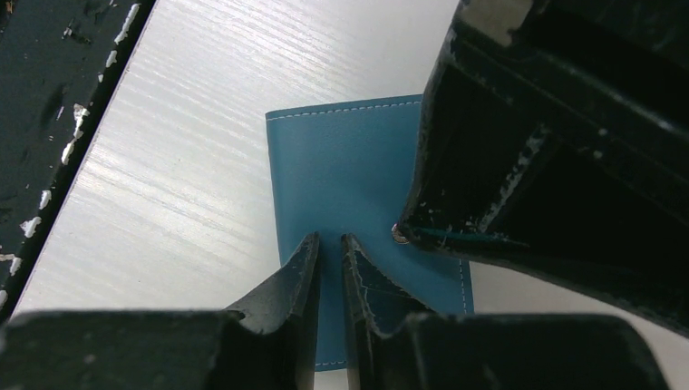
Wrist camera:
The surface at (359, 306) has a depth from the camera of 3.2 inches.
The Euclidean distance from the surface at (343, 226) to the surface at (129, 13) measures 4.7 inches.
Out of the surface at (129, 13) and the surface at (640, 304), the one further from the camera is the surface at (129, 13).
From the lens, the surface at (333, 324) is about 6.0 inches away.
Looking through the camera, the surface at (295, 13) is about 6.3 inches away.
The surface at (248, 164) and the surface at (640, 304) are 5.2 inches apart.
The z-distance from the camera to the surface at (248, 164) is 6.3 inches.
